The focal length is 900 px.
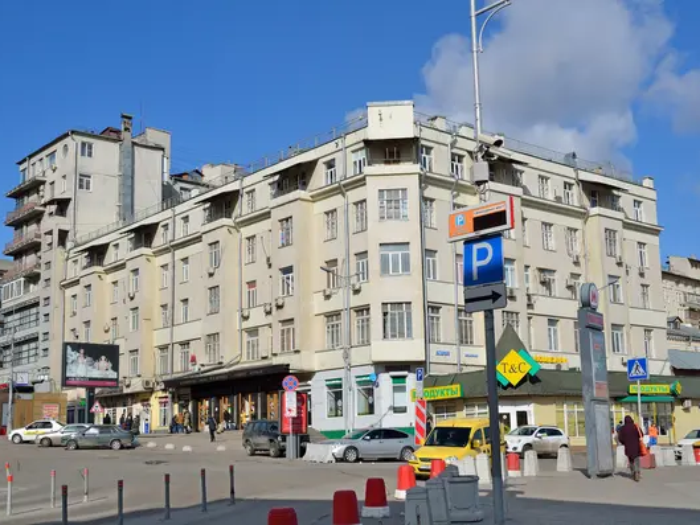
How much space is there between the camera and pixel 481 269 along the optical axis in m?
13.0

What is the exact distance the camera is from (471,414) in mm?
44254

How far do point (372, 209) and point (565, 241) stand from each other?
48.5 ft

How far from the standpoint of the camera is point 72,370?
55800 millimetres

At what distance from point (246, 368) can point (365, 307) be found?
28.7 feet

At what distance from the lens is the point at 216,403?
5529 cm

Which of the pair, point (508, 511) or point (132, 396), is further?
point (132, 396)

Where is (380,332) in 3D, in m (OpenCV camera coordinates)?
(1.53, 3.52, 45.06)

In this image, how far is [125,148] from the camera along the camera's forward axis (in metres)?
75.5

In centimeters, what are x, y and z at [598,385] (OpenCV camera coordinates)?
(600, 297, 2177)

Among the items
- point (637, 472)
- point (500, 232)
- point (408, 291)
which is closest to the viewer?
point (500, 232)

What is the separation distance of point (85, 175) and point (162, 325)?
19.0 metres

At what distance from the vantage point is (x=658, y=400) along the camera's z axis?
51340 millimetres

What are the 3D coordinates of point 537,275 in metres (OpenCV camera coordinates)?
(10.93, 0.77, 52.39)

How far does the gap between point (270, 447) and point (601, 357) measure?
60.4ft

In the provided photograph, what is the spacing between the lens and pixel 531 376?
130 ft

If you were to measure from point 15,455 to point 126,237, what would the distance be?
96.4 ft

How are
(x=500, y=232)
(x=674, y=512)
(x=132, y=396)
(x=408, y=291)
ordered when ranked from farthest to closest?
(x=132, y=396) → (x=408, y=291) → (x=674, y=512) → (x=500, y=232)

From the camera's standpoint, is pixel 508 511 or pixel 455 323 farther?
pixel 455 323

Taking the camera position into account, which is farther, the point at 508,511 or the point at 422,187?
the point at 422,187

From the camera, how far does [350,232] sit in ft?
157

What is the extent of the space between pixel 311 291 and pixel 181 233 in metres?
15.3

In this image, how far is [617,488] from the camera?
19310mm
